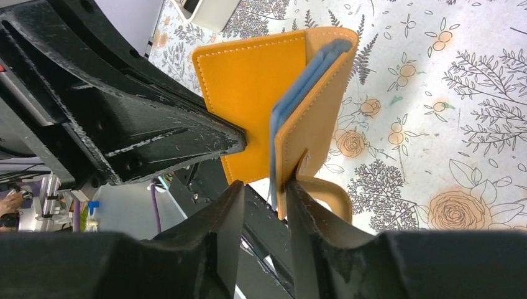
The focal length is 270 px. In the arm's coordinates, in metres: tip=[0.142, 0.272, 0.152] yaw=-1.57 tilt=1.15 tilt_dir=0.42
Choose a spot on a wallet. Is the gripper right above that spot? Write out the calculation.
Wallet: pixel (251, 70)
Going straight down, the gripper lands at: (368, 183)
Gap right in the picture ≈ 0.005 m (measured in the arm's xy plane; from this camera angle, the point appears left of the landing spot)
Gap up in the picture ≈ 0.060 m
Picture right, in the arm's axes = (cos(yaw), sin(yaw)) = (cos(-1.57), sin(-1.57)) = (0.001, -1.000)
Picture up, in the arm's axes = (-sin(yaw), cos(yaw)) = (1.000, 0.001)
Move = gap right · picture right + gap up · picture up = 0.005 · (0.001, -1.000) + 0.060 · (1.000, 0.001) = (0.060, -0.005) m
Goal = tip + move = (0.142, 0.272) + (0.060, -0.005) = (0.202, 0.267) m
Length of the move = √(0.060² + (-0.005)²) = 0.060 m
Lined up (within 0.02 m)? 0.060 ≥ 0.02, so no
